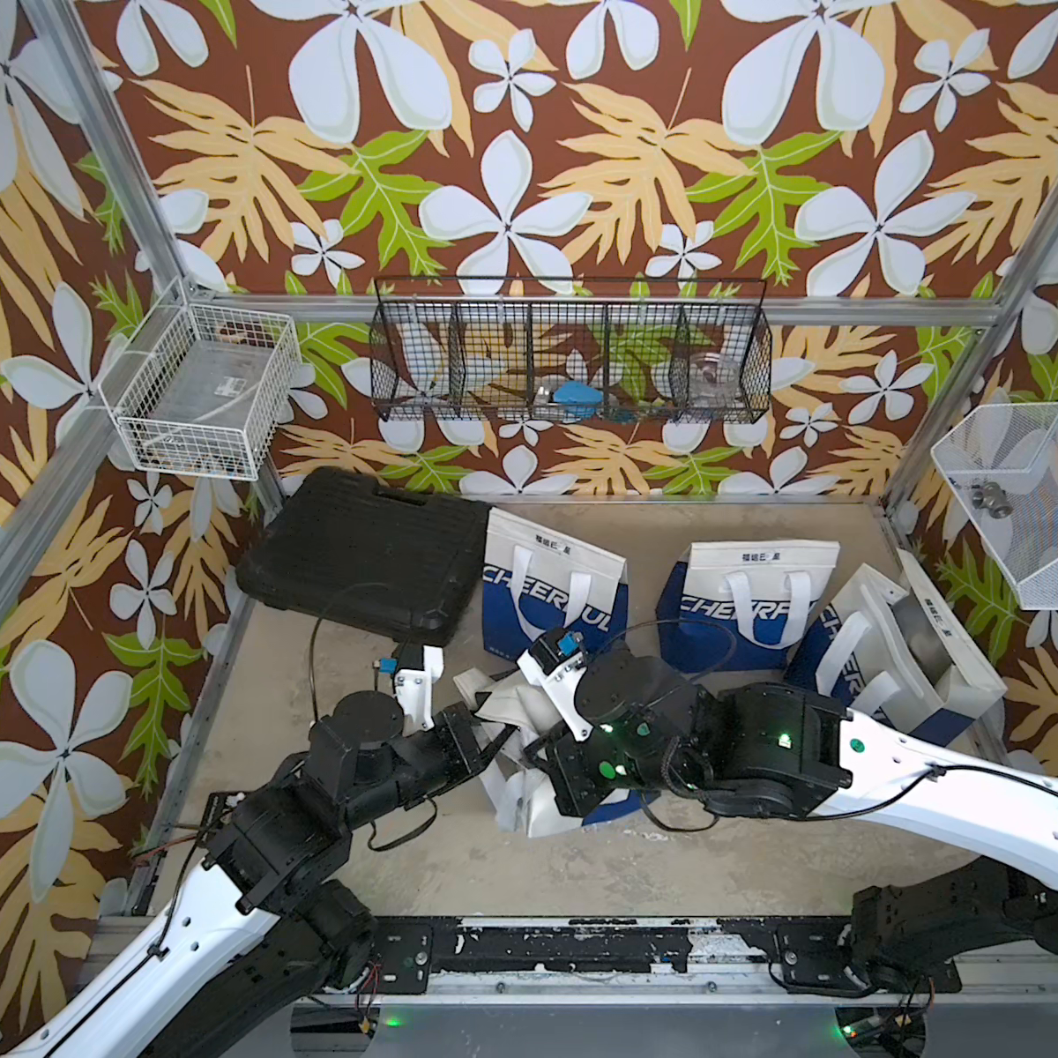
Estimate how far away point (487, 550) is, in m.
0.884
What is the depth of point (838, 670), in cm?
79.5
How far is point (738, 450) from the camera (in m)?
1.192
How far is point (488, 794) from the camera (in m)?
0.751
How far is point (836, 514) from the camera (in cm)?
122.3
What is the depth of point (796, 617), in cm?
85.1
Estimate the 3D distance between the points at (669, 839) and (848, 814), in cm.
47.7
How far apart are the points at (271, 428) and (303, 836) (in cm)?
57.9
